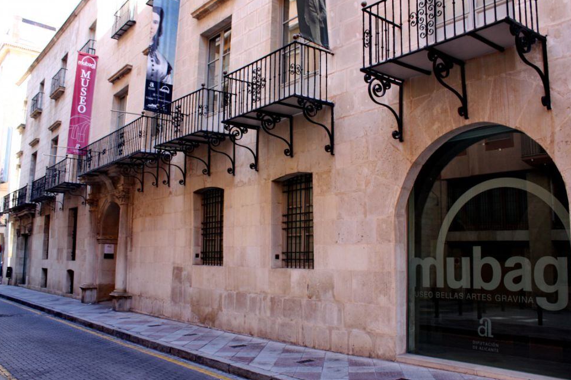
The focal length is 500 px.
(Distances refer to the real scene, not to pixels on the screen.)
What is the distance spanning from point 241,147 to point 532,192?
648cm

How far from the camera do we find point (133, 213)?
52.3 feet

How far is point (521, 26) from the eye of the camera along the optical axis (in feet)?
18.8

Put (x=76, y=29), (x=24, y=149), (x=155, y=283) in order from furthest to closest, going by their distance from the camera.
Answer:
(x=24, y=149)
(x=76, y=29)
(x=155, y=283)

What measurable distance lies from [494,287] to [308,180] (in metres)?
4.15

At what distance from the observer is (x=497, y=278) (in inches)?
273

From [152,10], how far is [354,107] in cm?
946

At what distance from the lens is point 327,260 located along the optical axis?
8.79 meters

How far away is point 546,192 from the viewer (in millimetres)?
6490

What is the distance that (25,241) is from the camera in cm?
2859

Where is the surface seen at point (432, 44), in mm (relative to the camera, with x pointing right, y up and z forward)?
(1879, 1851, 6322)

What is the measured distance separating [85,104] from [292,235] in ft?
43.1

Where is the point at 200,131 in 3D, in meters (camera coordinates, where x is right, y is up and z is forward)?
(-1.89, 1.29, 11.10)

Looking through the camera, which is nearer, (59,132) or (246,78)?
(246,78)

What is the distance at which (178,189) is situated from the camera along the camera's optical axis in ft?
44.4

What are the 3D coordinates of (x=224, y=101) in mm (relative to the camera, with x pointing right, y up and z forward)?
(-1387, 2032, 11412)

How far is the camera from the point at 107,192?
1788 cm

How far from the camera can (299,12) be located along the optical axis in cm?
828

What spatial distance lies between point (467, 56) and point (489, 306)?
351 cm

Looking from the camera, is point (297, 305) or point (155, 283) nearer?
point (297, 305)

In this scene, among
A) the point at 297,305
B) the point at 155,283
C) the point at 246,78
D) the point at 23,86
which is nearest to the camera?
the point at 297,305

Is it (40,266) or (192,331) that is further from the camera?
(40,266)

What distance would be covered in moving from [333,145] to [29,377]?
595 cm
